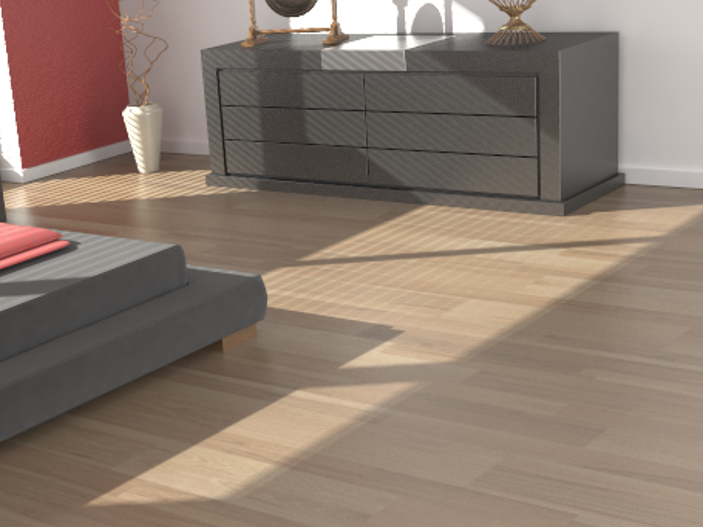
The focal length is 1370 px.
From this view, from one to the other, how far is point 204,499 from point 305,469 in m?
0.26

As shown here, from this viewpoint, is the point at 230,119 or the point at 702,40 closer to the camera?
the point at 702,40

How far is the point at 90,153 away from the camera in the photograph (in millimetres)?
6914

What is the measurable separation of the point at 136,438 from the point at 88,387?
0.22 meters

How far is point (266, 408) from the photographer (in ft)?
11.5

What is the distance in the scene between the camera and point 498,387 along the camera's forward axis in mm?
3581

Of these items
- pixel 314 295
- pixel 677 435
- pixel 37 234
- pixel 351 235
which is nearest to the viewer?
pixel 677 435

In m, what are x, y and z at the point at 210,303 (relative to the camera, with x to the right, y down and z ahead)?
(-0.40, 0.11, 3.86)

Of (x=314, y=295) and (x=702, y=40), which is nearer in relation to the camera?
(x=314, y=295)

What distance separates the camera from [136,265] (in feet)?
12.5

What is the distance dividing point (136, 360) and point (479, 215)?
6.78ft

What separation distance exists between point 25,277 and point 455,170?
2219 millimetres

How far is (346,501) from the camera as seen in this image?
9.73 feet

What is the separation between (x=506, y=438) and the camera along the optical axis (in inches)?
128

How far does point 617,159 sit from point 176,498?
312 centimetres

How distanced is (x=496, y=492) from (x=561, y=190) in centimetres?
244

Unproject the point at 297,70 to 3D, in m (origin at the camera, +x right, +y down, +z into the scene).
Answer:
(-0.23, -0.81, 5.81)

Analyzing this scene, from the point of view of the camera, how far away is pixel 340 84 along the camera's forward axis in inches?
224

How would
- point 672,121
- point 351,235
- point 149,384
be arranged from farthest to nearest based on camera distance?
point 672,121, point 351,235, point 149,384

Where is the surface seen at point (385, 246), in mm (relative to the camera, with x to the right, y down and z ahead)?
(118, -59, 4994)

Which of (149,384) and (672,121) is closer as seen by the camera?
(149,384)

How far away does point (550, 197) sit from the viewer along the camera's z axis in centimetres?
528

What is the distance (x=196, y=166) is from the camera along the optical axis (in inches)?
262
